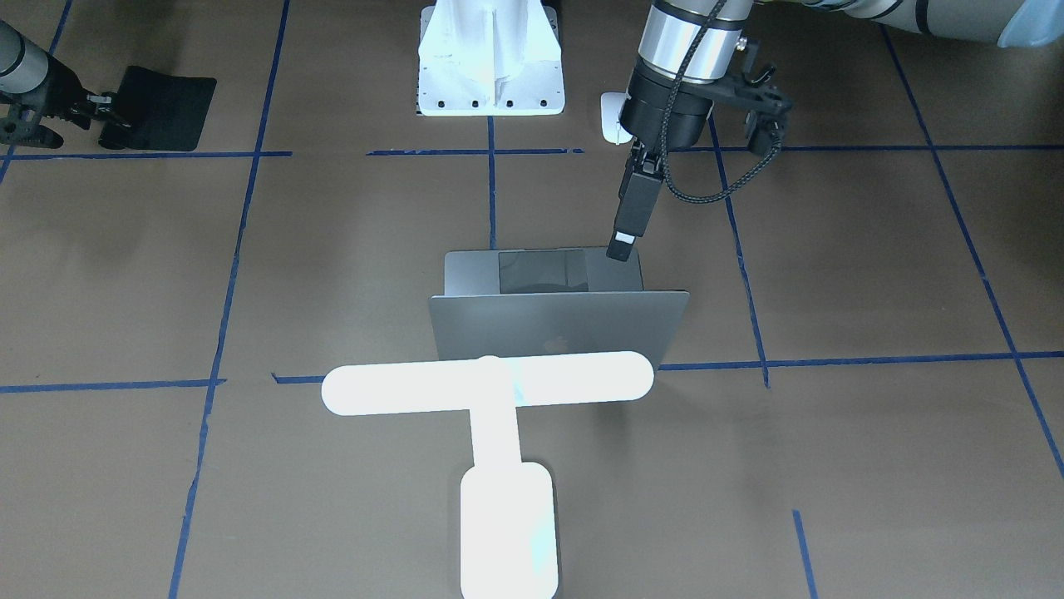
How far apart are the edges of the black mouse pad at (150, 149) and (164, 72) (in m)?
0.161
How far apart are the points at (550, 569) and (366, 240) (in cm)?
55.9
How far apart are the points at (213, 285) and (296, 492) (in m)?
0.350
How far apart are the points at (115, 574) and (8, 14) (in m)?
1.050
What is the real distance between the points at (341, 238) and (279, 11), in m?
0.538
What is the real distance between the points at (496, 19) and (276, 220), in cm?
47.9
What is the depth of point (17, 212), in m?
0.904
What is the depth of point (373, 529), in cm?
74.5
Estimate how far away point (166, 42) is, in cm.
106.6
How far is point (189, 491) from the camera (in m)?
0.753
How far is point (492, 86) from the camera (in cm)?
100.5
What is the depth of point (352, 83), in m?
1.049
